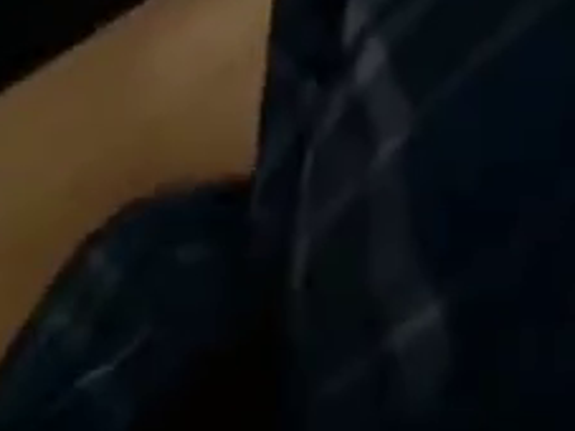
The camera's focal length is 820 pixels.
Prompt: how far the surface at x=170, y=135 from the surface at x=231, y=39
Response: ~50 mm

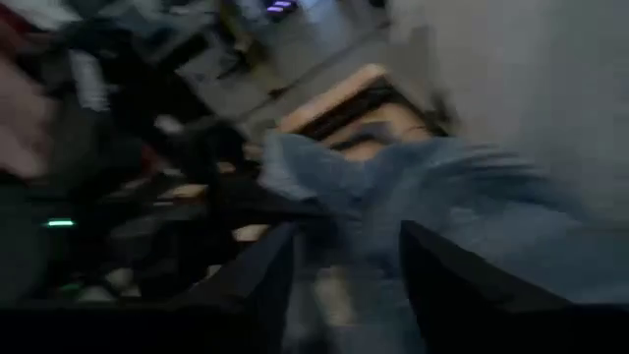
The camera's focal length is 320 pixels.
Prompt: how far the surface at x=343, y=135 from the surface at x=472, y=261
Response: ~627 mm

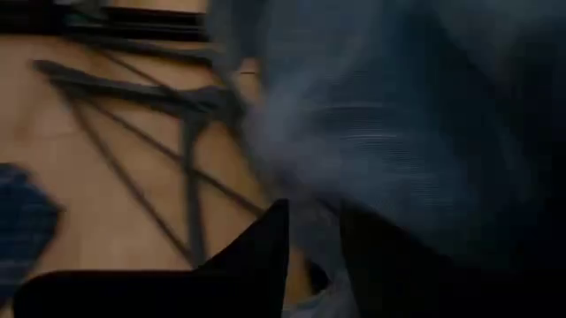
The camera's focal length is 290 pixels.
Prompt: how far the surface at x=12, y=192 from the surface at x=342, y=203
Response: ~436 mm

